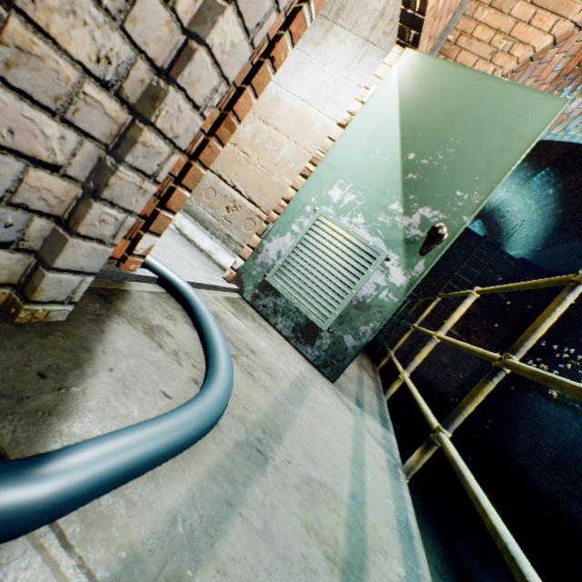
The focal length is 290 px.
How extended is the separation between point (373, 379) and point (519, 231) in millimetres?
15219

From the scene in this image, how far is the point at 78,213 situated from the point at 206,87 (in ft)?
1.29

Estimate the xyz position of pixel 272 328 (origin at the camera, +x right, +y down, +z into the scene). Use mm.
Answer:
(-132, 266, 2053)

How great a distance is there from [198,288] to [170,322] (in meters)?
0.59

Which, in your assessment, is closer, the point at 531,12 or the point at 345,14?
the point at 531,12

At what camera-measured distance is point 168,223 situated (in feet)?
3.89

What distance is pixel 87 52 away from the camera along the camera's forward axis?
50 cm

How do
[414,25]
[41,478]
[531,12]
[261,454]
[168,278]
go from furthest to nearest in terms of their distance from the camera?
[531,12]
[414,25]
[168,278]
[261,454]
[41,478]

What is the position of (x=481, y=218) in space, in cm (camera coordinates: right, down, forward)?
(1116, -424, 1705)

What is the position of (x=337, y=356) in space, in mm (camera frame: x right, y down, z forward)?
(300, 417, 1865)

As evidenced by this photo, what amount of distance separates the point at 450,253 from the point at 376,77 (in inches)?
280

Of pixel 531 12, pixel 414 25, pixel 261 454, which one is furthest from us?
pixel 531 12

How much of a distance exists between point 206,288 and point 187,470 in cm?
127

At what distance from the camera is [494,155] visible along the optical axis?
172 cm

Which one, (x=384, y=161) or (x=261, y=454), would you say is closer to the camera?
(x=261, y=454)

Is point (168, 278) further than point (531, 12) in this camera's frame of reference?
No

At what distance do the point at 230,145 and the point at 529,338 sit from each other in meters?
2.66

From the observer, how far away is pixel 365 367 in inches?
127

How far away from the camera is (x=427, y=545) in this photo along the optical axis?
299 cm

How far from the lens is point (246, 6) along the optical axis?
0.60 meters

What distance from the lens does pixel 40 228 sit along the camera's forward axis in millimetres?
627

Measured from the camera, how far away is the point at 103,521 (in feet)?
1.49

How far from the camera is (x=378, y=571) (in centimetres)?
75
